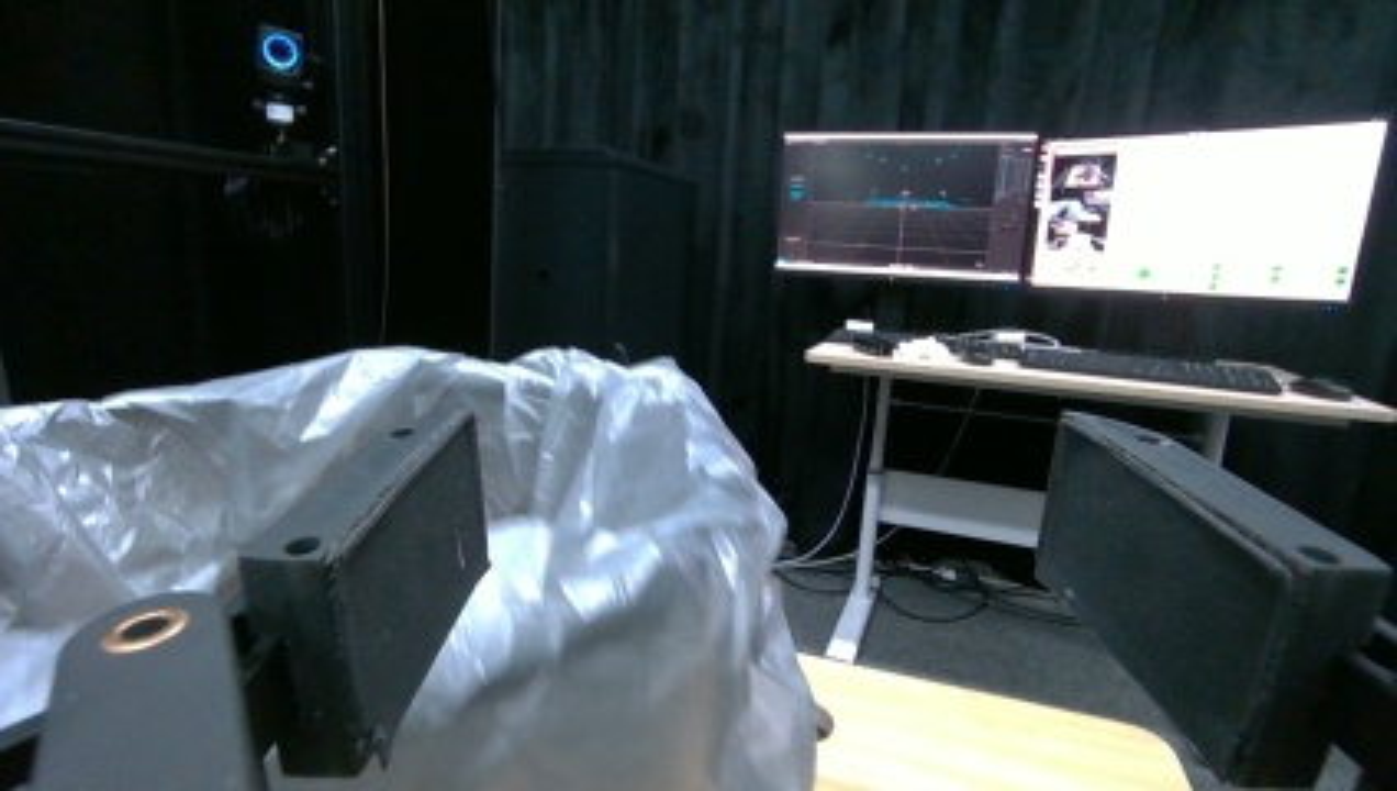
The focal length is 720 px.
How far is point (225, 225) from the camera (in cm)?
133.5
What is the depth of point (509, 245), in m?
1.680
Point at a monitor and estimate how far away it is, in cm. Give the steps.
Pixel: (1200, 212)
Edge pixels: (1201, 293), (1209, 132)
Span in pixels = √((1209 - 1201)² + (293 - 132)²) = 161 px
Actual span ≈ 32.8 cm
Depth = focal length · actual span / span in pixels = 720 · 32.8 / 161 = 146.7 cm
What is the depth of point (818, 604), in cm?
192.8
